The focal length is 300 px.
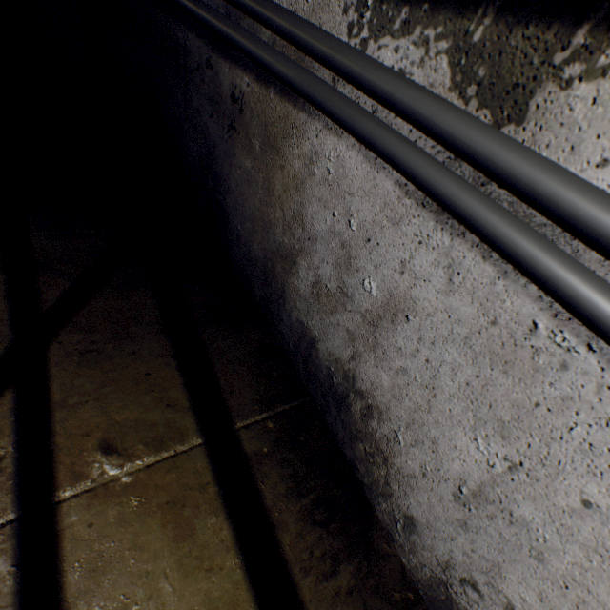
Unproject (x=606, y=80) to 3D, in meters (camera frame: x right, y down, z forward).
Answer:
(0.48, -0.35, 0.48)

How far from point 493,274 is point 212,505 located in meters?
1.09

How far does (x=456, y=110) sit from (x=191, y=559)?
4.38 ft

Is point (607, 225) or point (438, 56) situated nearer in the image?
point (607, 225)

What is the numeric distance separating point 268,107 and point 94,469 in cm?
143

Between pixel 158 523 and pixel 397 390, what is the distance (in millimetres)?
848

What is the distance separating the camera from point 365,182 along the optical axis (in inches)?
35.8

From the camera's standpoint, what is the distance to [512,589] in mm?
764

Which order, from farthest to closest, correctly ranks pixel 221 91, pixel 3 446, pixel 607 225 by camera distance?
pixel 221 91, pixel 3 446, pixel 607 225

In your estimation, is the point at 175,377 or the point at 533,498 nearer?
the point at 533,498

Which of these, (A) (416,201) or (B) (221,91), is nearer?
(A) (416,201)

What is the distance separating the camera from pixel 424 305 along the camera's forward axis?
83cm

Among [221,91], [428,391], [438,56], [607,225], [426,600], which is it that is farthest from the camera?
[221,91]

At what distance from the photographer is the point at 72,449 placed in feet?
3.26

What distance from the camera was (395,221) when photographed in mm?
858

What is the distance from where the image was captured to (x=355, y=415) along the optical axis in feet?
3.83

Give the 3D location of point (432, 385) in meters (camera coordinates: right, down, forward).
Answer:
(0.36, 0.23, 0.86)

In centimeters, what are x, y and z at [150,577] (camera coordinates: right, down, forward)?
(-44, 76, 86)

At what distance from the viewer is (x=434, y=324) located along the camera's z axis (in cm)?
82

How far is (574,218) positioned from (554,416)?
0.41m

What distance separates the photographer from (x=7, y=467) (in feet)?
2.99

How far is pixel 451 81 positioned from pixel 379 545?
1418 mm

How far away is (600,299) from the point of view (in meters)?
0.46
